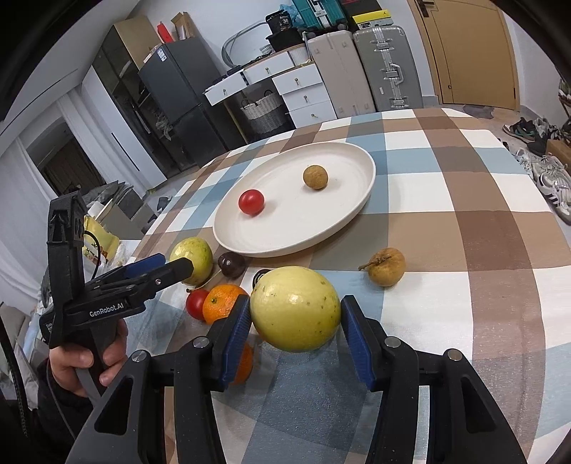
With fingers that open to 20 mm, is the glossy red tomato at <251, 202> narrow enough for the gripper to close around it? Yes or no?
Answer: no
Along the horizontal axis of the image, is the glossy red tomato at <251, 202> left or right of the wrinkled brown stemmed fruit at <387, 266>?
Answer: left
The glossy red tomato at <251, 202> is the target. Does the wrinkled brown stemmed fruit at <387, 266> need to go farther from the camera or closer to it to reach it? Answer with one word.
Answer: farther
